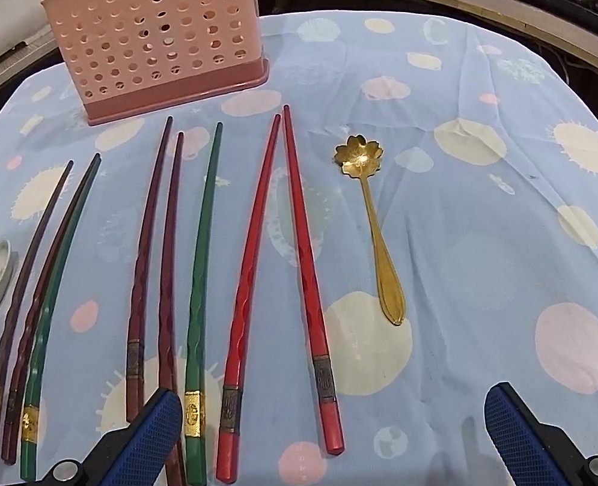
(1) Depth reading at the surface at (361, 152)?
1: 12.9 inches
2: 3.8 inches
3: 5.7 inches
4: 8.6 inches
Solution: 4
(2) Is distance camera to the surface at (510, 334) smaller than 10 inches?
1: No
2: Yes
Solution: 2
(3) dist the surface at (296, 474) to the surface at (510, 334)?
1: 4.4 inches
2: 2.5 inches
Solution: 1
